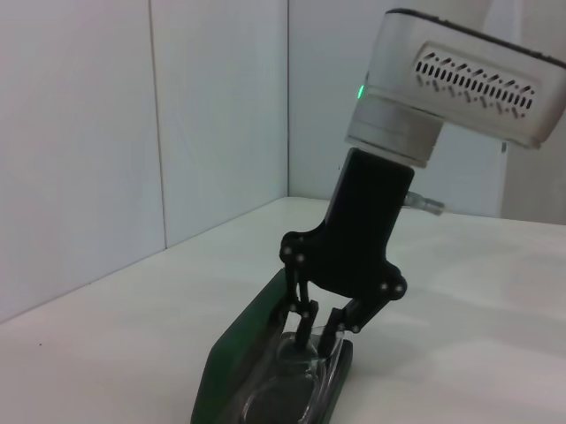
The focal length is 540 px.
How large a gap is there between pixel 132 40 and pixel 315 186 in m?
0.496

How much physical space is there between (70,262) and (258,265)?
227mm

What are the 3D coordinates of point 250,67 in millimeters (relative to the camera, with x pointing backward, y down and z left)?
(-867, -236, 42)

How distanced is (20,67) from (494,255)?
60.7 cm

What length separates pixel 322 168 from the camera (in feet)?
3.334

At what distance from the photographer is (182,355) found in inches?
18.84

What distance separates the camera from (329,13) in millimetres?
923

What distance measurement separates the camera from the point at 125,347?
0.493 metres

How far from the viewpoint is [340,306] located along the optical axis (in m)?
0.571

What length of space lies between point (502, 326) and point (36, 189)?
0.479 m

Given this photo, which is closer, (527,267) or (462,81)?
(462,81)

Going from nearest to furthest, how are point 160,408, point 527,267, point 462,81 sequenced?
1. point 462,81
2. point 160,408
3. point 527,267

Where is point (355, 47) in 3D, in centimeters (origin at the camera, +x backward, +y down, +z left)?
(-92.3, -28.6, -13.3)

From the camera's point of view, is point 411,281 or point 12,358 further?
point 411,281

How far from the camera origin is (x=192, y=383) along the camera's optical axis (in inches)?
17.17

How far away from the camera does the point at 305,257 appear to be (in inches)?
14.73

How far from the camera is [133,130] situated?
0.652 meters
